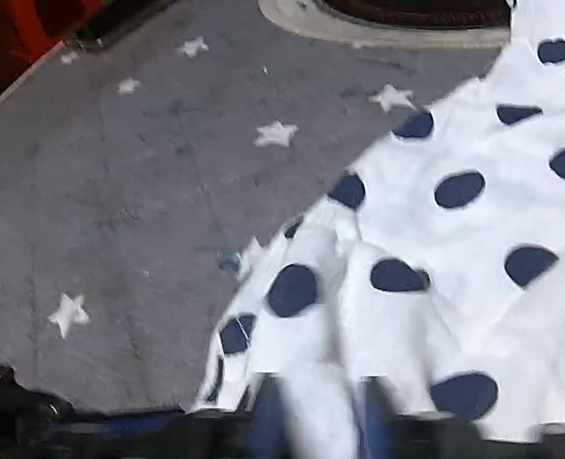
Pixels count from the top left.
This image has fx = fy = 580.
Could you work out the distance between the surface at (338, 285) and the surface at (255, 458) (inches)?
~4 in
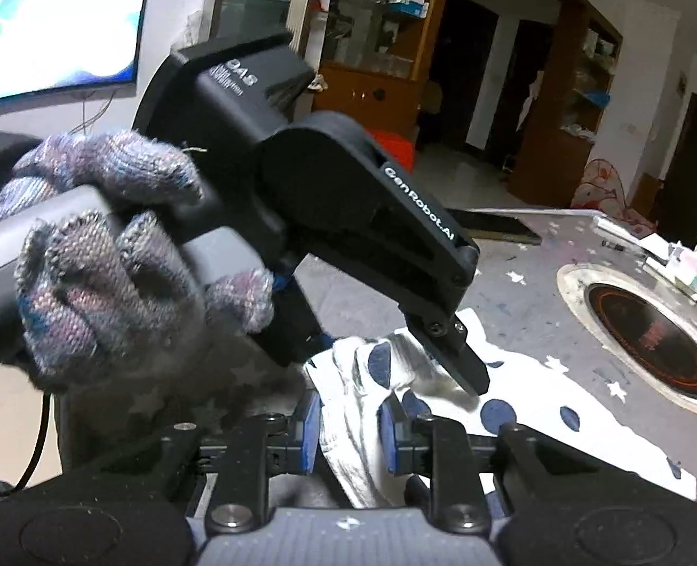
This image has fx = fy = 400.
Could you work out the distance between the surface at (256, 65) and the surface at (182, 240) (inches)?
~3 in
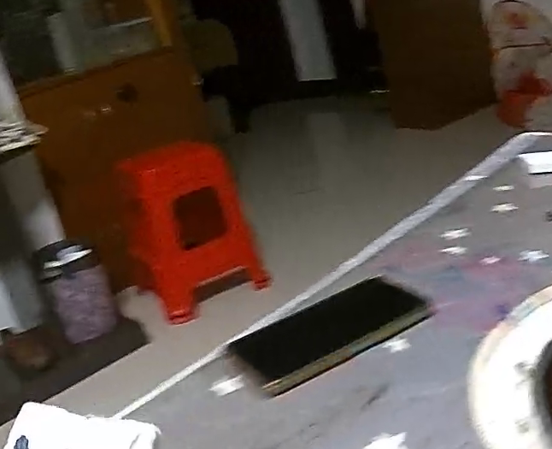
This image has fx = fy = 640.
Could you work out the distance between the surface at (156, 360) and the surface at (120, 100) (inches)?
~37 in
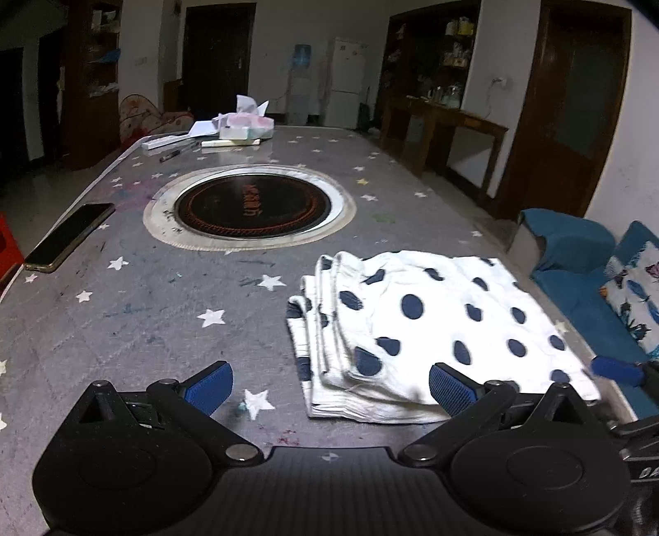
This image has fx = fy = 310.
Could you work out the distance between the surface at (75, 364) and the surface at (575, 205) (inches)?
~97 in
